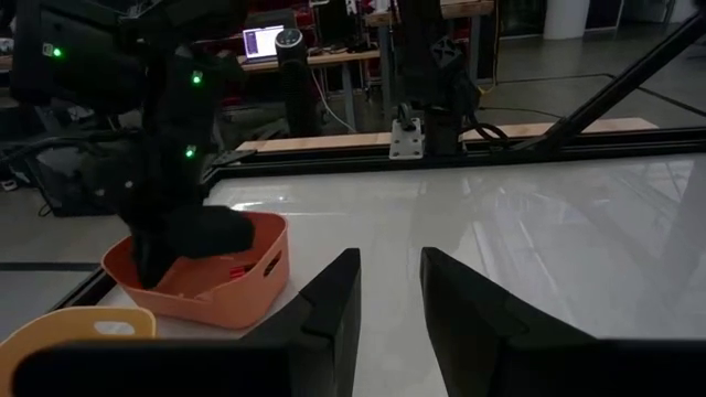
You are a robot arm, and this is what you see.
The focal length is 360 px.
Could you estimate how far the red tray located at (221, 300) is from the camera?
11.2 inches

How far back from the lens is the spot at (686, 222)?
14.0 inches

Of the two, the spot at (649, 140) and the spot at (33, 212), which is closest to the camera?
the spot at (649, 140)

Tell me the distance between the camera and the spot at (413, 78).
18.6 inches

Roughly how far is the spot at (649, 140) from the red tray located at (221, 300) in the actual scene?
23.4 inches

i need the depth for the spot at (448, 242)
14.6 inches

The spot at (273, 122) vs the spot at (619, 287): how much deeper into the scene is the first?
122.1 inches

